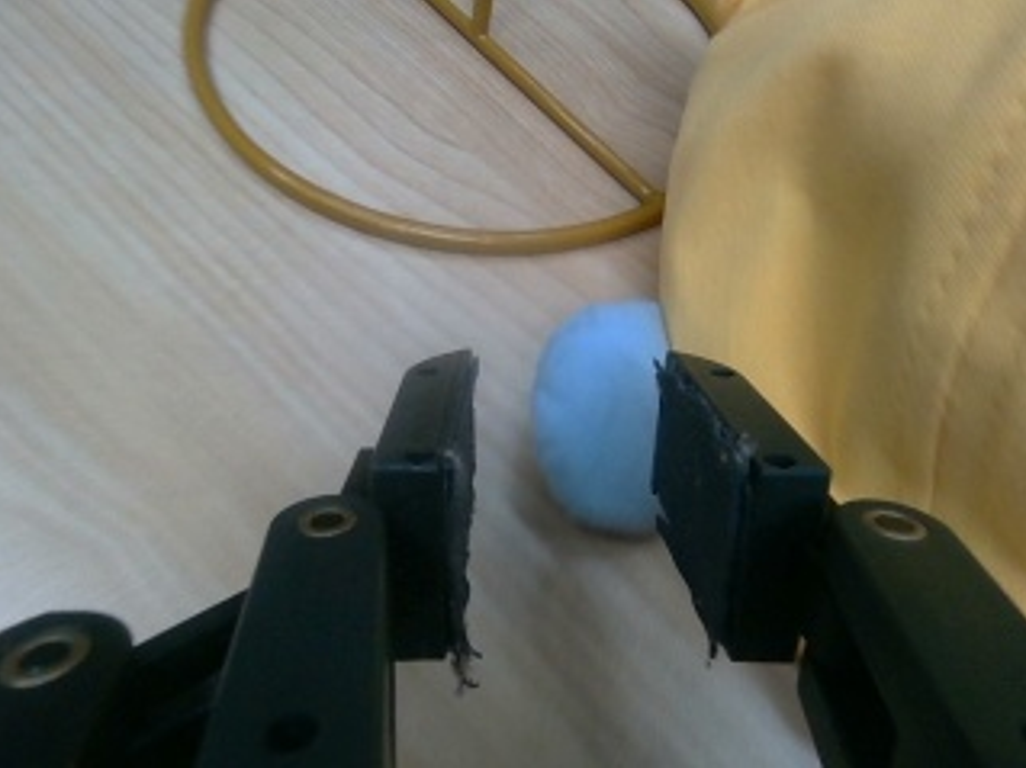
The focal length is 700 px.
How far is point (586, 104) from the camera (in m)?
0.197
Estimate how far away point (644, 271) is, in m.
0.169
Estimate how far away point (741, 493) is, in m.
0.073
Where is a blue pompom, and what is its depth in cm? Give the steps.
Location: (596, 396)
Endpoints: (592, 526), (604, 308)
Size in the image = sqrt((604 - 592)**2 + (526 - 308)**2) = 218 px
Real size ~ 4.0 cm
Distance = focal length * real size / size in the image = 700 * 4.0 / 218 = 12.8 cm
